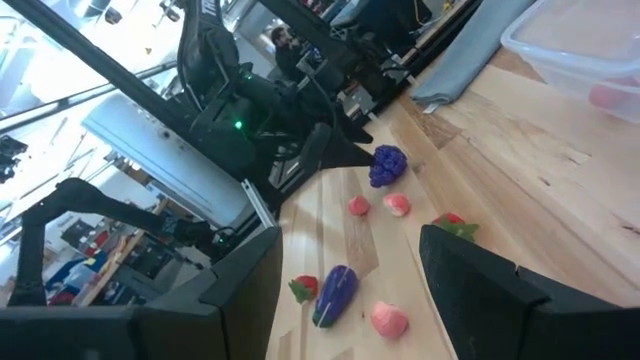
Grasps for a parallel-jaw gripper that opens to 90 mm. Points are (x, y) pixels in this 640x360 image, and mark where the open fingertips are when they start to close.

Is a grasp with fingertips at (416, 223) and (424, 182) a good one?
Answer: No

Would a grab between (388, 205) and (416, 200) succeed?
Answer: Yes

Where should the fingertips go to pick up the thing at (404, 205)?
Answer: [[389, 230], [410, 187]]

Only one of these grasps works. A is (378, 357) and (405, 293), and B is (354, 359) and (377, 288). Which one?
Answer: A

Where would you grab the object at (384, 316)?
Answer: [[379, 348], [407, 300]]

